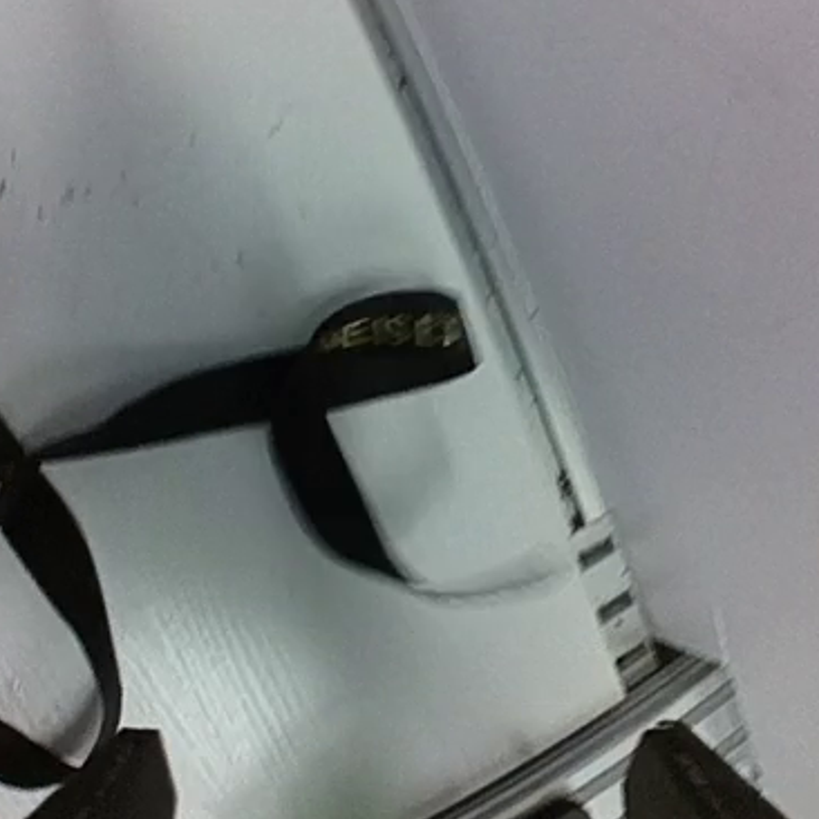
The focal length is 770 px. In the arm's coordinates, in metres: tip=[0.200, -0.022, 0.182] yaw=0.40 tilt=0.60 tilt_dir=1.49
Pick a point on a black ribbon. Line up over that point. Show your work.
Black ribbon: at (401, 341)
Going straight down, the gripper lands at: (248, 551)
Offset right in the image ≈ 0.059 m
Offset up in the image ≈ 0.078 m
Image right, in the arm's axes = (cos(yaw), sin(yaw)) = (cos(0.40), sin(0.40)) = (0.921, 0.389)
Image up, in the arm's axes = (-sin(yaw), cos(yaw)) = (-0.389, 0.921)
Move = offset right * image right + offset up * image up = 0.059 * (0.921, 0.389) + 0.078 * (-0.389, 0.921) = (0.024, 0.095) m
Goal = tip + move = (0.200, -0.022) + (0.024, 0.095) = (0.224, 0.073) m
Distance to move = sqrt(0.024^2 + 0.095^2) = 0.098 m
Lined up before the move (within 0.02 m)? 0.098 >= 0.02, so no
